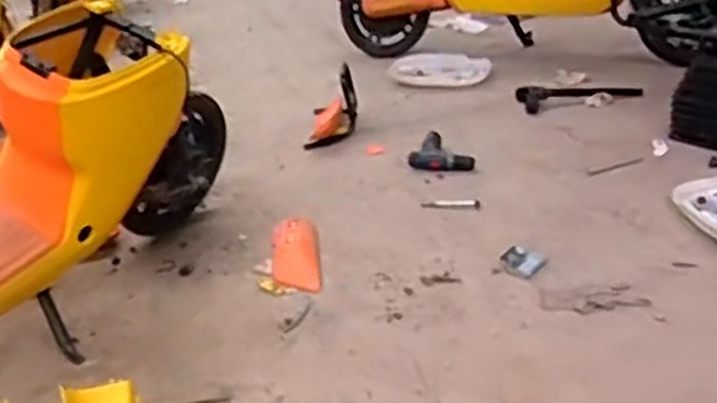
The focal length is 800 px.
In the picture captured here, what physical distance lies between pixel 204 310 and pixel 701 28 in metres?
1.581

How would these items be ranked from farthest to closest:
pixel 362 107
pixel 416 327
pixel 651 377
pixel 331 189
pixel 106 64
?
pixel 362 107, pixel 331 189, pixel 106 64, pixel 416 327, pixel 651 377

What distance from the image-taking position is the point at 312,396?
1.401 metres

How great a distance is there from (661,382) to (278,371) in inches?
26.11

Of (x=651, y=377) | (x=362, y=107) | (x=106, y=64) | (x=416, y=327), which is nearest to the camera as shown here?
(x=651, y=377)

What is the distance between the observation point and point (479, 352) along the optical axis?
4.867 ft

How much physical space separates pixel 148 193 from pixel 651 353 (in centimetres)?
107.3

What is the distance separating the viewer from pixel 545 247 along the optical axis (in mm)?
1832

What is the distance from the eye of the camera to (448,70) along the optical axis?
2939 millimetres

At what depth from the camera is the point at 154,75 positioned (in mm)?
1513

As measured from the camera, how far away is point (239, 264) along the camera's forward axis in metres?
1.809

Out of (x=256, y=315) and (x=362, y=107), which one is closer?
(x=256, y=315)

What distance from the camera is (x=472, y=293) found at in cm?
166.6

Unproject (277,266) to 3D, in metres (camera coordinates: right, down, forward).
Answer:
(-0.186, 0.147, 1.793)

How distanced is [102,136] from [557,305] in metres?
0.956

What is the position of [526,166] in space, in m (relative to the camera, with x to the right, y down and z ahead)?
(0.452, -0.092, 2.207)

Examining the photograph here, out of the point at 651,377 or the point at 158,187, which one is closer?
the point at 651,377

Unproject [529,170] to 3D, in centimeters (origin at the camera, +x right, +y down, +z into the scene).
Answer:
(45.6, -8.1, 219.5)

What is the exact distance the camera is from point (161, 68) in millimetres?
1509

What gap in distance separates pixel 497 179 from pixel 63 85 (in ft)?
3.818

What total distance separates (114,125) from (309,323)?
1.805 feet

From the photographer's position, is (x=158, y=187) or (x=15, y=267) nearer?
(x=15, y=267)

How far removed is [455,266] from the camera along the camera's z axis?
1759 millimetres
